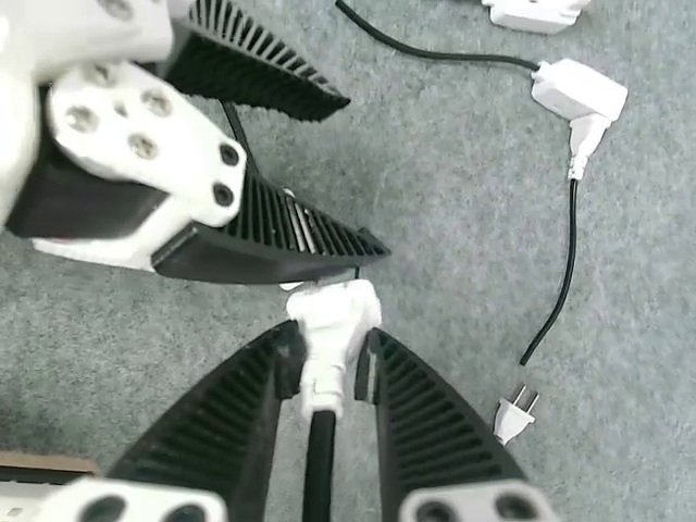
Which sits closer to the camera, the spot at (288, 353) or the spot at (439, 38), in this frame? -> the spot at (288, 353)
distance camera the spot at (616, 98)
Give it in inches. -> 12.5 in
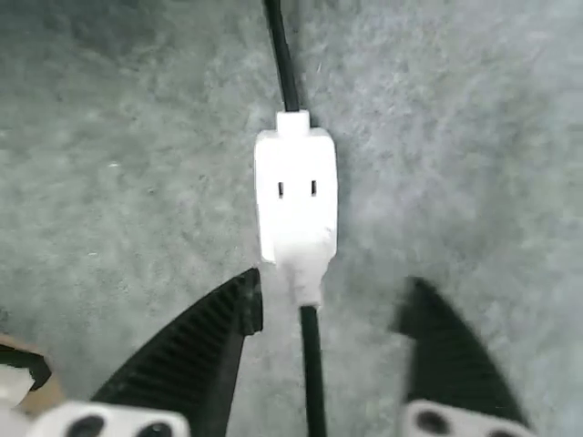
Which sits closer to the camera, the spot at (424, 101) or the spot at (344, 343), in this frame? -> the spot at (424, 101)
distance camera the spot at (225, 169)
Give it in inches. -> 7.1 in
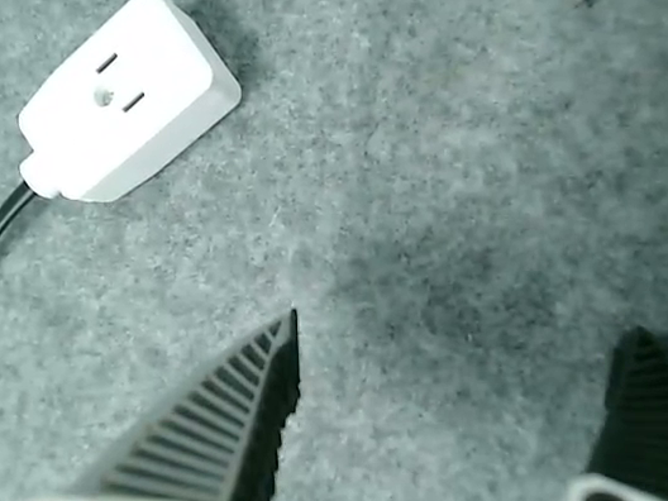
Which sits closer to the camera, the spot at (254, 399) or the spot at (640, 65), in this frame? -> the spot at (254, 399)
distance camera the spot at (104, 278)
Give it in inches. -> 5.1 in
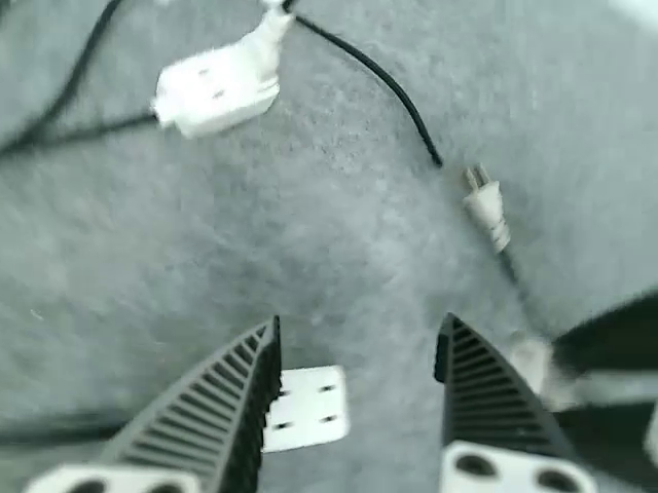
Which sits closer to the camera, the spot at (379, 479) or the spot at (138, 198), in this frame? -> the spot at (138, 198)
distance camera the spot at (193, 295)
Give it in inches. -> 6.7 in
